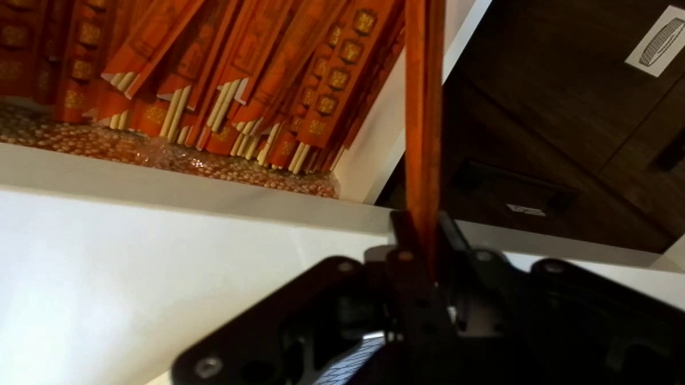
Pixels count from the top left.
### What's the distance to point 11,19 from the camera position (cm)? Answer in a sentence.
Point 11,19 sits about 26.2 cm away.

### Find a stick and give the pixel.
423,113

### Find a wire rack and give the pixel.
I can't tell, because I don't see any wire rack.

